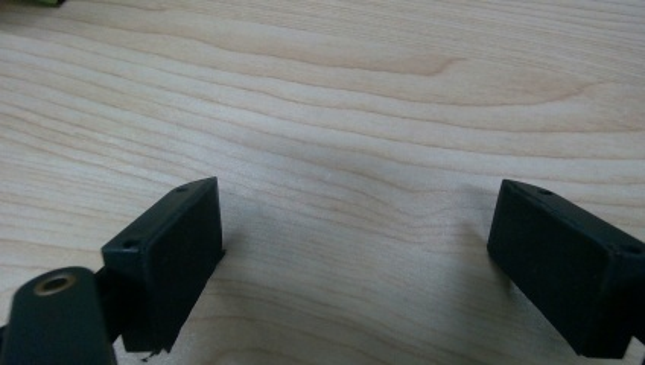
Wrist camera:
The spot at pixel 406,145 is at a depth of 11.8 centimetres.
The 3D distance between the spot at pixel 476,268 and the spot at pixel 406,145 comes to 4.6 centimetres.
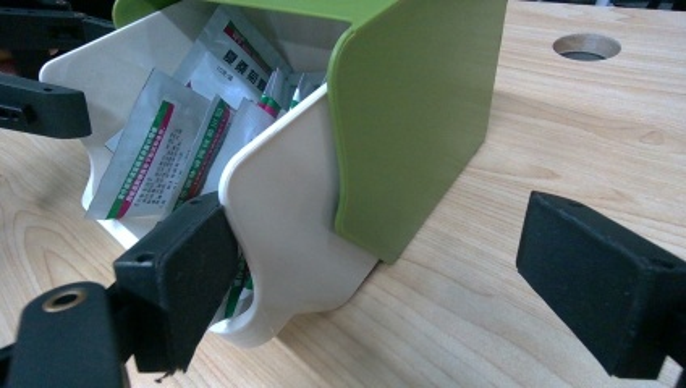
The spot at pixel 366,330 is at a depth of 16.8 centimetres.
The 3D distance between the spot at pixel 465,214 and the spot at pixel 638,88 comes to 17.4 centimetres.
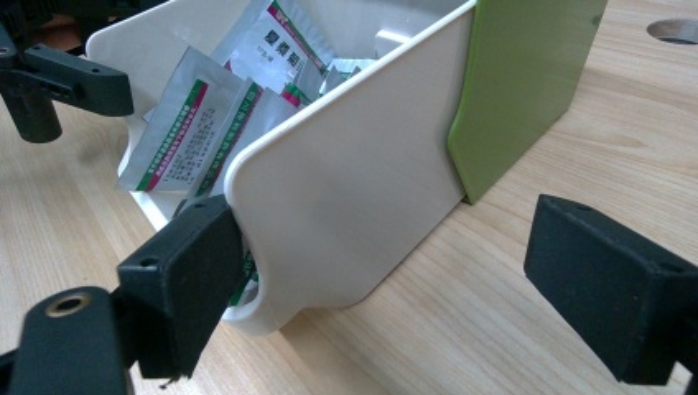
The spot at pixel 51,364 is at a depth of 4.6 centimetres.
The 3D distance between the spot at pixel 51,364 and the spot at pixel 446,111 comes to 13.5 centimetres.
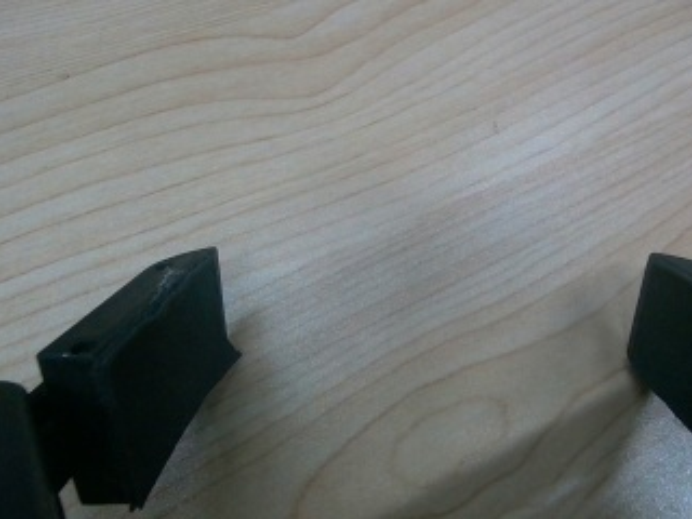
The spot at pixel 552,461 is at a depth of 8.7 centimetres.
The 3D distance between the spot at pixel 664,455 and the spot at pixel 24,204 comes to 15.4 centimetres.
